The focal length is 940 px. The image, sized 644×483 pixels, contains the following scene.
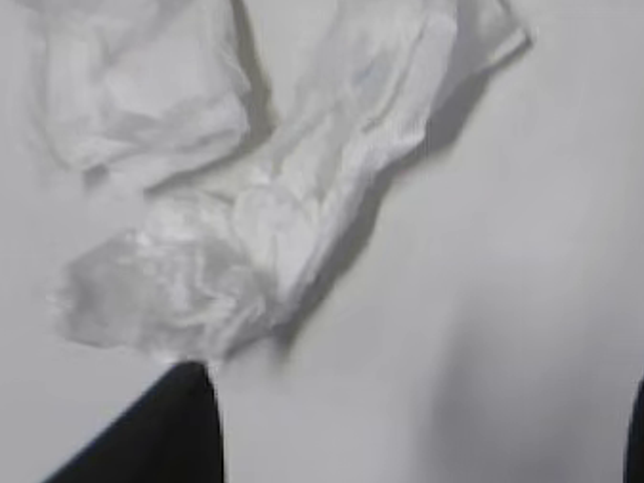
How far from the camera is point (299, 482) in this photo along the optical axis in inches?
8.54

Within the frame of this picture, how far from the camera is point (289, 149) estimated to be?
0.656ft

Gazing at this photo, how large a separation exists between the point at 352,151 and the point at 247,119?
27 millimetres

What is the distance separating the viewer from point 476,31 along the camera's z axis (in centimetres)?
18.3

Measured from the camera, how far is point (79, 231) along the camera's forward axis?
229 mm

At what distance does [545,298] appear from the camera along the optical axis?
0.648ft

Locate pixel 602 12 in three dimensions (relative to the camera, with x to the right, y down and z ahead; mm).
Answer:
(58, -48, 190)

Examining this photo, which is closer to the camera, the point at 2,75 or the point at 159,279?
the point at 159,279

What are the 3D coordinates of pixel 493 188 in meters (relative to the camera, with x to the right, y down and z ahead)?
(0.037, -0.012, 0.199)

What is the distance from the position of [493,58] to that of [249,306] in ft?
0.24

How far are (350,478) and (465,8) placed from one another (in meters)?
0.11

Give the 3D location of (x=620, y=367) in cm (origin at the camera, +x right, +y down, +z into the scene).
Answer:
(6.3, 2.7, 19.4)

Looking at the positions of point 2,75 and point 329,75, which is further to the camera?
point 2,75

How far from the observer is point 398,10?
18.0 centimetres

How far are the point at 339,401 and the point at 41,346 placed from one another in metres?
0.07

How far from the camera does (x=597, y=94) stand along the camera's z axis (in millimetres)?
191

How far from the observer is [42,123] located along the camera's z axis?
22.9 centimetres

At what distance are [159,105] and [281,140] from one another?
27mm

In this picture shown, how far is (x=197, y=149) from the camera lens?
210 millimetres

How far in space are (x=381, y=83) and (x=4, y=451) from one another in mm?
132
